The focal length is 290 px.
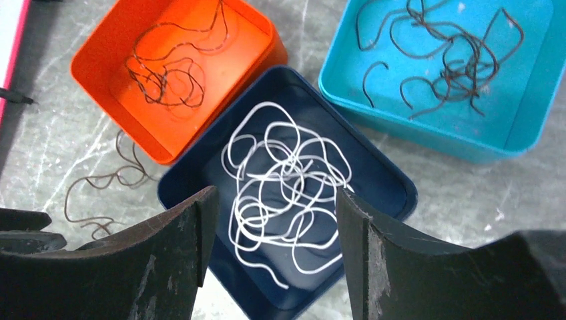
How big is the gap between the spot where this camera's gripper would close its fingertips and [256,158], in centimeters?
17.6

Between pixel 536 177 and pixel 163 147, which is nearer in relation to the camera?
pixel 536 177

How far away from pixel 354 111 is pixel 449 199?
130 millimetres

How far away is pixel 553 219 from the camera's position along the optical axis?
0.262 meters

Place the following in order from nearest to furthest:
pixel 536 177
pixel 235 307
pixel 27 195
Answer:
1. pixel 536 177
2. pixel 235 307
3. pixel 27 195

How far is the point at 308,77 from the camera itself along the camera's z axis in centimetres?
32.7

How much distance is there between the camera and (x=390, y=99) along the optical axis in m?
0.301

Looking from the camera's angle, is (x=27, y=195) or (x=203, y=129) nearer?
(x=203, y=129)

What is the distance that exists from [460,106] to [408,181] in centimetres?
11.3

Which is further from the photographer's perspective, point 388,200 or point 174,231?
point 388,200

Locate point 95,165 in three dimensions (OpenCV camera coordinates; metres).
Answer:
(-0.250, 0.009, 0.373)

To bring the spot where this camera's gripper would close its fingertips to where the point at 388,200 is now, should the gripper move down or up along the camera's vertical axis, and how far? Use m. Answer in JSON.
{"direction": "down", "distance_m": 0.023}

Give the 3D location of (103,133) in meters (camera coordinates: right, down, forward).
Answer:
(-0.241, -0.034, 0.376)

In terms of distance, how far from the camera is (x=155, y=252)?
0.078m

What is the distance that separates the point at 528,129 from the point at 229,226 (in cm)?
29.3

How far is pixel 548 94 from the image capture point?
22.8cm

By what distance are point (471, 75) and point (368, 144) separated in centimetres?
13.5

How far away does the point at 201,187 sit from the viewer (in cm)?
33.4

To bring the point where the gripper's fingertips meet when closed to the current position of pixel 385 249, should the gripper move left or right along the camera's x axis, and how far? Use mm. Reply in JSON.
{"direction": "right", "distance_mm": 31}

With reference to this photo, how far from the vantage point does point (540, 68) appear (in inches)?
10.25

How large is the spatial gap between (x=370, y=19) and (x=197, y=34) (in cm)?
21.0

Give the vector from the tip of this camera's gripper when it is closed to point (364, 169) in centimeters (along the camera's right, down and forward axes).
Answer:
(8.3, -0.7, 14.8)

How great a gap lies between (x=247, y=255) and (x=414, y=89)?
0.249m

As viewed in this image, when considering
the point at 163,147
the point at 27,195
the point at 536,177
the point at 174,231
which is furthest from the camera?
the point at 27,195

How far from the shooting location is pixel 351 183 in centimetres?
29.7

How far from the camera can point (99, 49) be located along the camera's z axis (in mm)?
341

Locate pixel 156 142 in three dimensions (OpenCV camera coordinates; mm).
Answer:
(-157, -20, 345)
